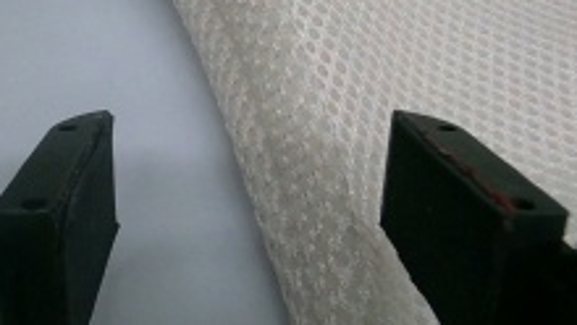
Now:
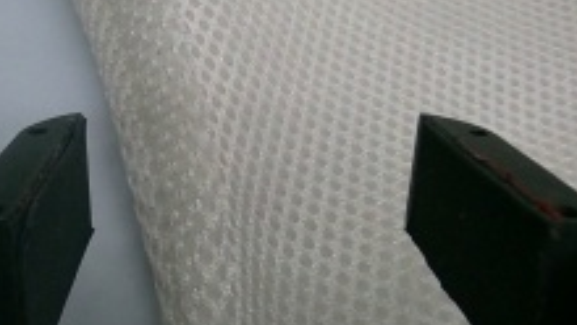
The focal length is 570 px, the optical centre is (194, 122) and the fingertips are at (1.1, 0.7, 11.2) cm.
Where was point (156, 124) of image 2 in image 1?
[276, 128]
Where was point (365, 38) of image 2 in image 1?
[477, 45]
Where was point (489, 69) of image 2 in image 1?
out of view
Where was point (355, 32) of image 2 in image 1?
[466, 40]
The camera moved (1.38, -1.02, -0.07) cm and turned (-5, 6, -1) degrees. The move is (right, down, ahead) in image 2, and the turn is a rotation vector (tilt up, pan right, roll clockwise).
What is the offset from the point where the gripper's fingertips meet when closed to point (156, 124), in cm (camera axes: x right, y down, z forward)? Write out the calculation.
Same point in image 1: (276, 128)
Lens distortion: small
Corrected for the turn = (276, 128) rotated by (5, -6, 1) degrees = (216, 79)
Disparity in x = 216 - 156 = 60 px
Pixels from centre = 216 - 194 = 22 px
Depth = (focal length × move right - pixels from centre × move ahead) / disparity = (570 × 1.38 - 22 × (-0.07)) / 60 = (786.6 - (-1.54)) / 60 = 788.14 / 60 = 13.1 cm
Right of the camera = (x - centre x) × depth / focal length = (156 - 194) × 13.1 / 570 = -0.9 cm
Down from the camera = (y - centre y) × depth / focal length = (124 - 122) × 13.1 / 570 = 0.0 cm
Offset = (right, down, depth) - fingertips = (-0.9, 0.0, 13.1) - (1.1, 0.7, 11.2) = (-2.0, -0.7, 1.9) cm
Would closing now pinch that exact spot? no
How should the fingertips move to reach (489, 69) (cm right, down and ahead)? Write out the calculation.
Same point in image 1: out of view, so can't triangulate
Depth ≈ 16.5 cm
Right of the camera = (x - centre x) × depth / focal length = (489 - 194) × 16.5 / 570 = 8.5 cm
Down from the camera = (y - centre y) × depth / focal length = (69 - 122) × 16.5 / 570 = -1.5 cm
Offset = (right, down, depth) - fingertips = (8.5, -1.5, 16.5) - (1.1, 0.7, 11.2) = (7.4, -2.2, 5.3) cm
Would closing now pinch that exact spot? no
